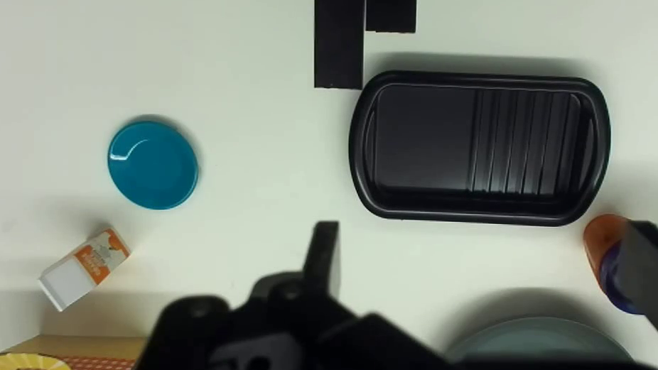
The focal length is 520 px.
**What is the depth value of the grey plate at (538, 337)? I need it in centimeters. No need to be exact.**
It's roughly 59 centimeters from the lens.

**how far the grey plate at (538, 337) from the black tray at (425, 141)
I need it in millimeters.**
~268 millimeters

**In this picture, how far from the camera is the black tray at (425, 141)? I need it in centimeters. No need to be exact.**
It's about 54 centimeters away.

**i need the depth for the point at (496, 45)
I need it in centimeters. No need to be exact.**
50 centimeters, roughly.

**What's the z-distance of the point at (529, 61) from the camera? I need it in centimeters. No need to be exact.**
Approximately 50 centimeters.

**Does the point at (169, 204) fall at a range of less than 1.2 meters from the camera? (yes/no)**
Yes

